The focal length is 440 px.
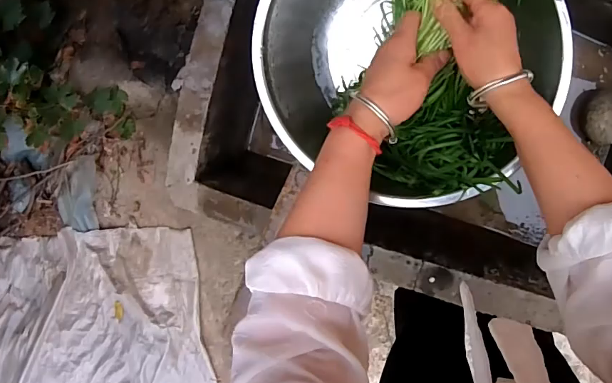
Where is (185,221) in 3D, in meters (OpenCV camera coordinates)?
(-0.393, 0.096, 1.385)

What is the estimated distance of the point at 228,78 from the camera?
0.659 m

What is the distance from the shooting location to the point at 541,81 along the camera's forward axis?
443 mm

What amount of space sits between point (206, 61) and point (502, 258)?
556mm

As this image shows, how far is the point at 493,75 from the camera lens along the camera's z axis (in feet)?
1.109

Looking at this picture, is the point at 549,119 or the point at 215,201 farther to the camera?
the point at 215,201

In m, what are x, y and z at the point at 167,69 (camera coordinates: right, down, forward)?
(-0.439, -0.371, 1.278)

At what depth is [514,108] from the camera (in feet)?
1.099

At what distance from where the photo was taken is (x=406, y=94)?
0.369 metres

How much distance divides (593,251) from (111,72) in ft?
4.574

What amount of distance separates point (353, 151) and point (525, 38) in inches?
10.84

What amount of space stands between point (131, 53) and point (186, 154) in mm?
868

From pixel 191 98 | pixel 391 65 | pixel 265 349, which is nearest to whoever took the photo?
pixel 265 349

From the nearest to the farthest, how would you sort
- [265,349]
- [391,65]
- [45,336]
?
1. [265,349]
2. [391,65]
3. [45,336]

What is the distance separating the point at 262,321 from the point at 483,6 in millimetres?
328

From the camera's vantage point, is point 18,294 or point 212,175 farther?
point 18,294

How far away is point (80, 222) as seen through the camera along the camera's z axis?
1427 mm

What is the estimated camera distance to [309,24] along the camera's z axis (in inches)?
21.00

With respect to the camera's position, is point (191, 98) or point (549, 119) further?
point (191, 98)

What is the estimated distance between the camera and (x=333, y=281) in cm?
34.1

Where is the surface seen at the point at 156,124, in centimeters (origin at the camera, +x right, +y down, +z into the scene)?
(-48.0, -20.9, 133.4)

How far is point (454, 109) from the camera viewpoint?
0.477 metres

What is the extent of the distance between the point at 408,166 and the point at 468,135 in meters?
0.077
